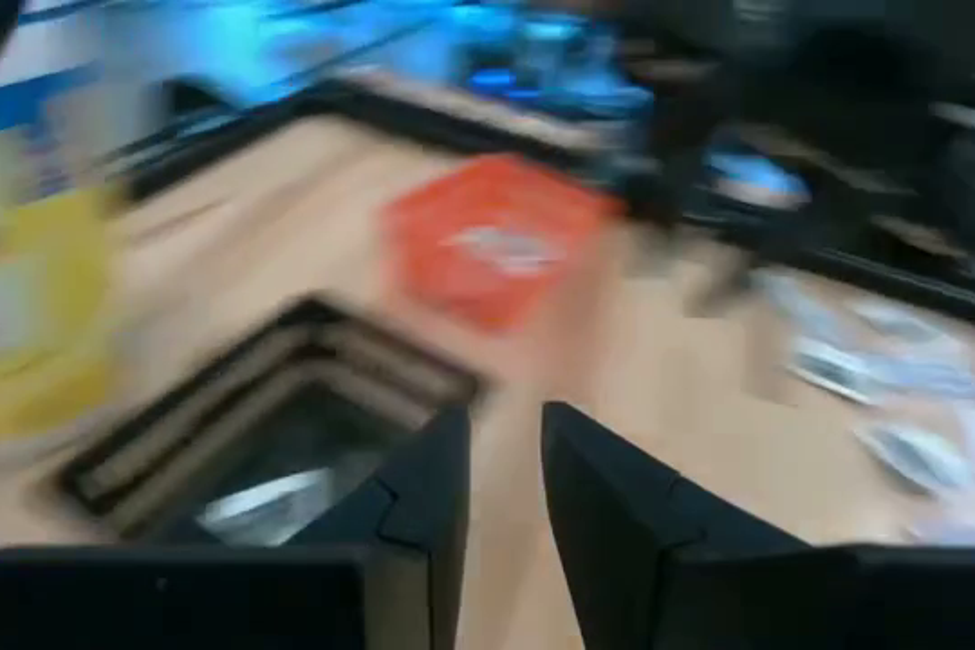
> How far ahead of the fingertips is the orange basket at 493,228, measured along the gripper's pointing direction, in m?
0.402 meters
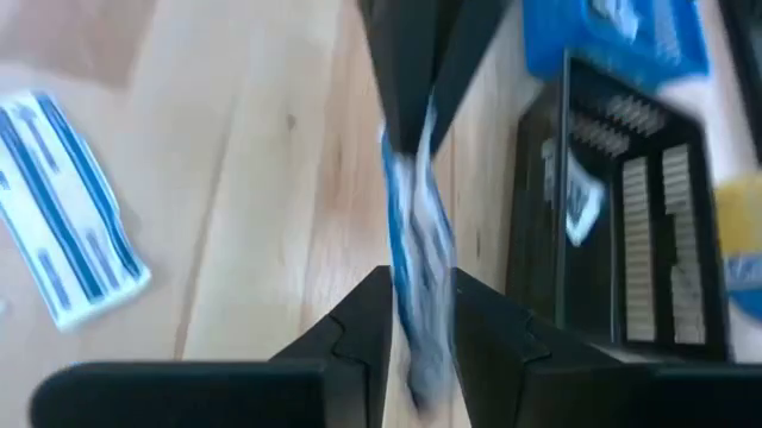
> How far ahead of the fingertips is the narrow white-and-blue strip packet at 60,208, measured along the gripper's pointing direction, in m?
0.041 meters
